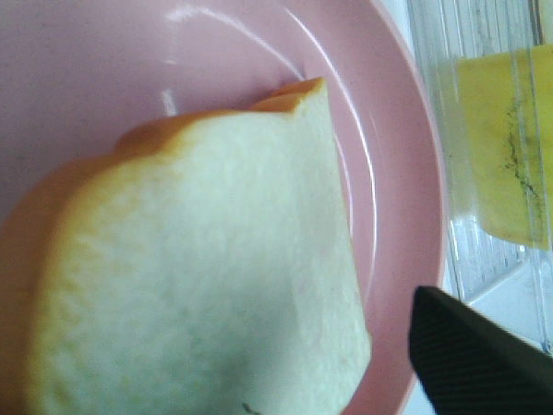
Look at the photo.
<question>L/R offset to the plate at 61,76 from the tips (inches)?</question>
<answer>Left: 2.1in</answer>
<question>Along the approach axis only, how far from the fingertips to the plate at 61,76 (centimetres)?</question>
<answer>Roughly 3.1cm</answer>
